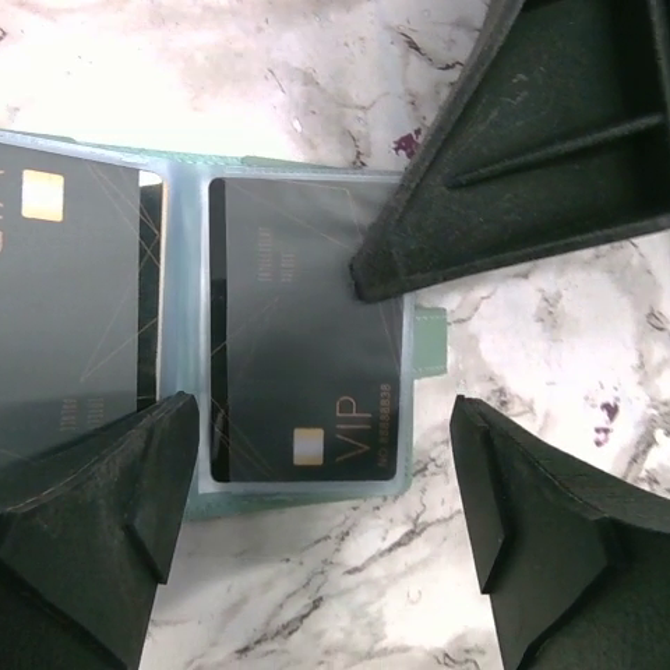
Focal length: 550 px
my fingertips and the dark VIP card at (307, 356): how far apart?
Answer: Around 0.7 inches to the dark VIP card at (307, 356).
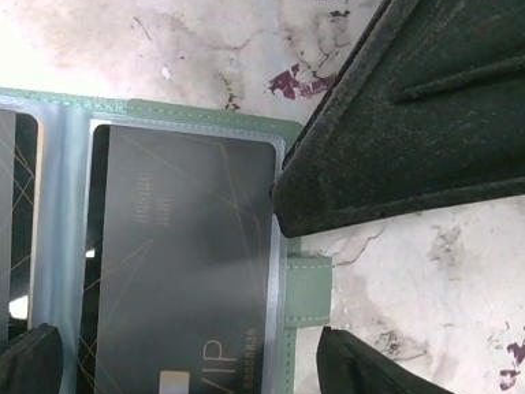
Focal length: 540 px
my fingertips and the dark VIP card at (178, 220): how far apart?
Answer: Around 1.4 inches to the dark VIP card at (178, 220).
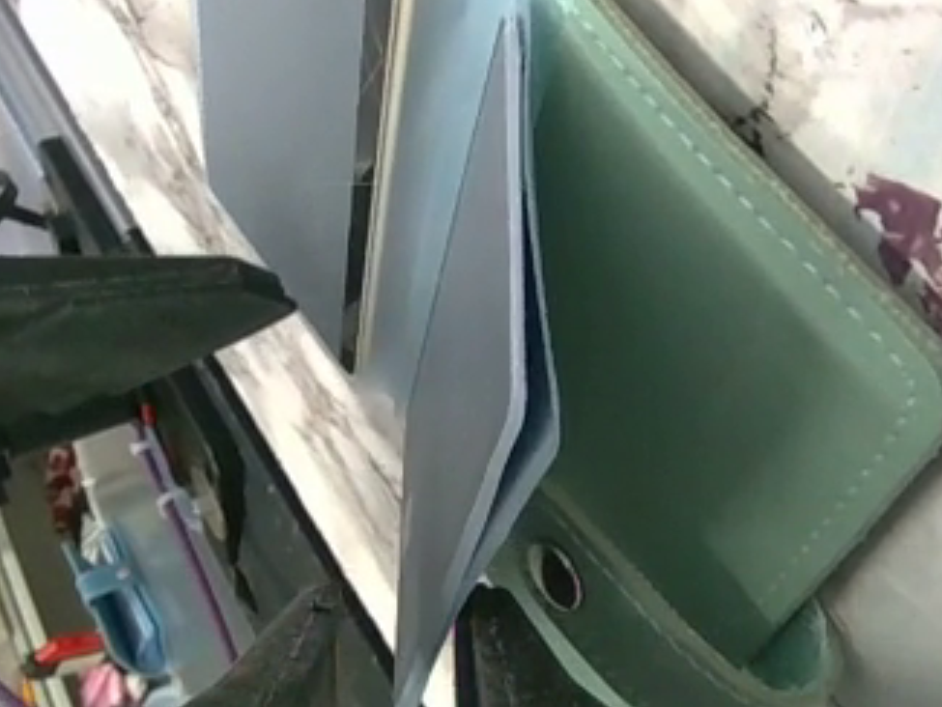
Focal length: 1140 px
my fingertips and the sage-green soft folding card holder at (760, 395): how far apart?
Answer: Around 2.2 inches to the sage-green soft folding card holder at (760, 395).
